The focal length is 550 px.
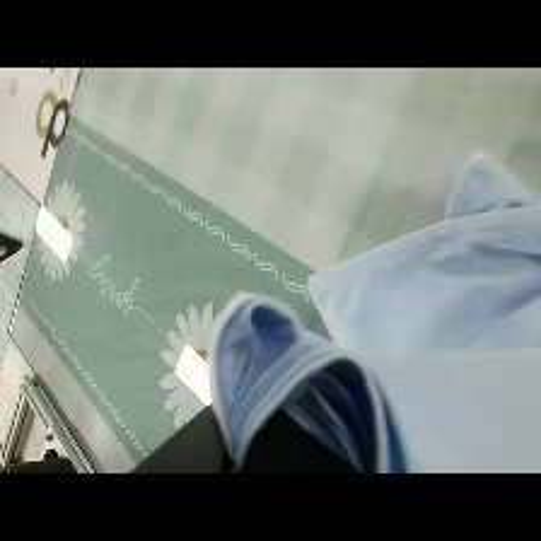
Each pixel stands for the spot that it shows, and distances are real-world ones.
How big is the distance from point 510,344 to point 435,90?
158 millimetres

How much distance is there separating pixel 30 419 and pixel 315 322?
51.1cm

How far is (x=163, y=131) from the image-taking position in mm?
539

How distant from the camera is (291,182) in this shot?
0.416m

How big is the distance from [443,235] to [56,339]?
51.7 centimetres

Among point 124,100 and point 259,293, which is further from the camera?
point 124,100

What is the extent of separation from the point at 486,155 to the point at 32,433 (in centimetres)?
65.4

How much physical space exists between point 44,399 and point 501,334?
1.877ft

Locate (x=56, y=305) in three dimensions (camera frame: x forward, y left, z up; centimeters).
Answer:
(69.6, 22.4, -0.6)

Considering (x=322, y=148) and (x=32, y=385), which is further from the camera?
(x=32, y=385)

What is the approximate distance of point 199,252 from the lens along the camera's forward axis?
1.613ft

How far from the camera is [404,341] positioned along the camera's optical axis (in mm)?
327

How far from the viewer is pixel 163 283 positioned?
531 mm

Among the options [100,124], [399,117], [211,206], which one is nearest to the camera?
[399,117]

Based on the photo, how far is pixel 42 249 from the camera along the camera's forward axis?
732 millimetres

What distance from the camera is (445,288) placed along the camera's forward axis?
313 millimetres

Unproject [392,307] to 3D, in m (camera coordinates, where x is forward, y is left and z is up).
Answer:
(0.336, -0.096, -0.004)

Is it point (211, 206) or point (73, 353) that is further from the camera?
point (73, 353)

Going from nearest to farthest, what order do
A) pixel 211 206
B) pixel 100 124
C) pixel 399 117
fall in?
pixel 399 117
pixel 211 206
pixel 100 124

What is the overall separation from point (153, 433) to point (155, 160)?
267 millimetres

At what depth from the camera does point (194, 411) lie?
1.608ft

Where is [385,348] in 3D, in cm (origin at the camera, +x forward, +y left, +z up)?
(33.5, -9.1, -2.9)

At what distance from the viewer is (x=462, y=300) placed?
306mm
